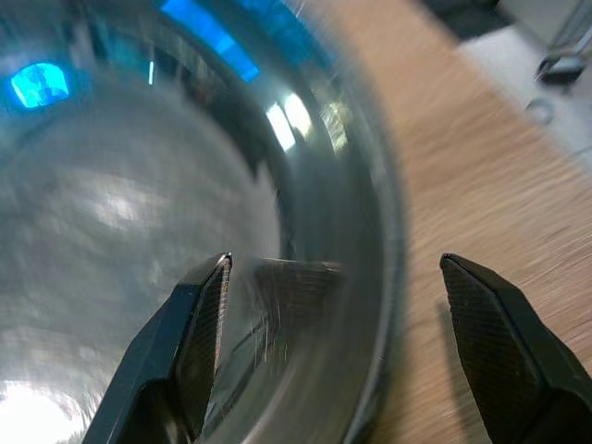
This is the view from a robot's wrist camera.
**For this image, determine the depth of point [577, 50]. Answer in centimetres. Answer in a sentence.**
Point [577, 50] sits about 97.3 centimetres away.

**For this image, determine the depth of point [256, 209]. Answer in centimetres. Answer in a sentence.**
Point [256, 209] sits about 12.1 centimetres away.

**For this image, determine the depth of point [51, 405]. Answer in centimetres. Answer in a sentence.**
Point [51, 405] sits about 10.6 centimetres away.

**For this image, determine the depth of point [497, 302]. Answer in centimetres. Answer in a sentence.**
Point [497, 302] sits about 7.5 centimetres away.

